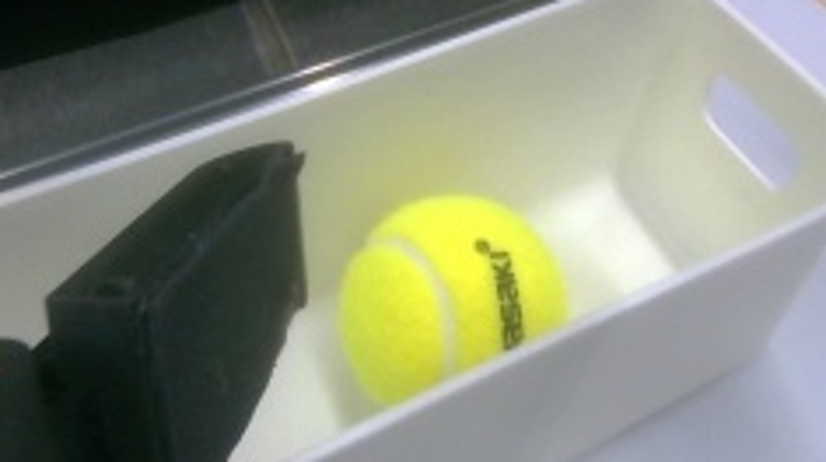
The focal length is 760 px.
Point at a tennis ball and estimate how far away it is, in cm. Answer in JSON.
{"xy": [456, 281], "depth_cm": 19.8}
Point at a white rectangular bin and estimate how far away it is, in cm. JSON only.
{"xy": [614, 113], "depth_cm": 26.9}
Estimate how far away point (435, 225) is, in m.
0.209
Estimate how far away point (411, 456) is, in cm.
16.0
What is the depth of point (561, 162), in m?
0.273
